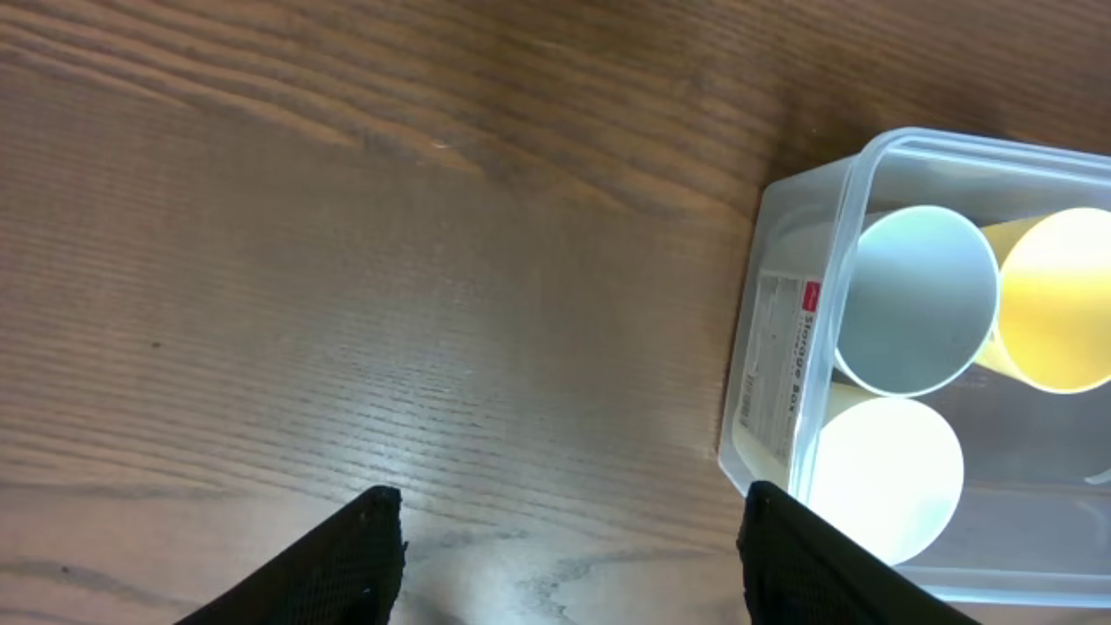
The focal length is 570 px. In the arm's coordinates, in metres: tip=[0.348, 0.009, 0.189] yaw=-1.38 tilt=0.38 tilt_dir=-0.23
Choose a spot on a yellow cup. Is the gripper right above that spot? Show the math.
Yellow cup: at (1047, 348)
Going straight down, the gripper lands at: (496, 335)
Offset right in the image ≈ 0.231 m
Offset up in the image ≈ 0.005 m, after correcting for the viewing angle (in raw pixels, the point is below the landing spot)
Image right, in the arm's axes = (cos(yaw), sin(yaw)) = (cos(-1.38), sin(-1.38)) = (0.190, -0.982)
Image up, in the arm's axes = (-sin(yaw), cos(yaw)) = (0.982, 0.190)
Move = offset right × image right + offset up × image up = 0.231 × (0.190, -0.982) + 0.005 × (0.982, 0.190) = (0.049, -0.226) m
Goal = tip + move = (0.348, 0.009) + (0.049, -0.226) = (0.397, -0.217) m
Distance to move = √(0.049² + (-0.226)²) = 0.231 m
Lined up (within 0.02 m)? 0.231 ≥ 0.02, so no
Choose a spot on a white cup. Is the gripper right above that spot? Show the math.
White cup: at (924, 287)
Going straight down, the gripper lands at: (496, 335)
Offset right in the image ≈ 0.190 m
Offset up in the image ≈ 0.029 m
Image right, in the arm's axes = (cos(yaw), sin(yaw)) = (cos(-1.38), sin(-1.38)) = (0.190, -0.982)
Image up, in the arm's axes = (-sin(yaw), cos(yaw)) = (0.982, 0.190)
Move = offset right × image right + offset up × image up = 0.190 × (0.190, -0.982) + 0.029 × (0.982, 0.190) = (0.065, -0.181) m
Goal = tip + move = (0.348, 0.009) + (0.065, -0.181) = (0.413, -0.172) m
Distance to move = √(0.065² + (-0.181)²) = 0.192 m
Lined up (within 0.02 m)? 0.192 ≥ 0.02, so no
